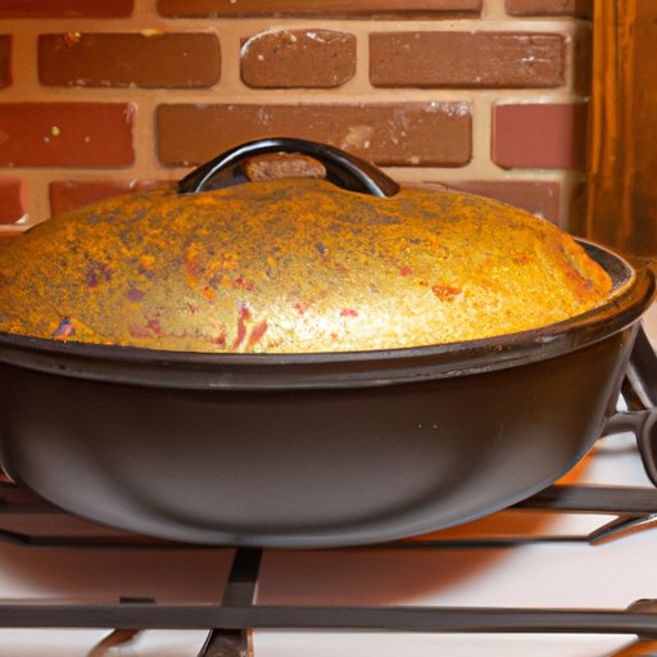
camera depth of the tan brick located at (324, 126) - 819 mm
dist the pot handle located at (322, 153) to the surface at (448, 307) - 100 mm
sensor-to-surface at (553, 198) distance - 836 mm
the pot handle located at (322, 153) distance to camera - 496 mm
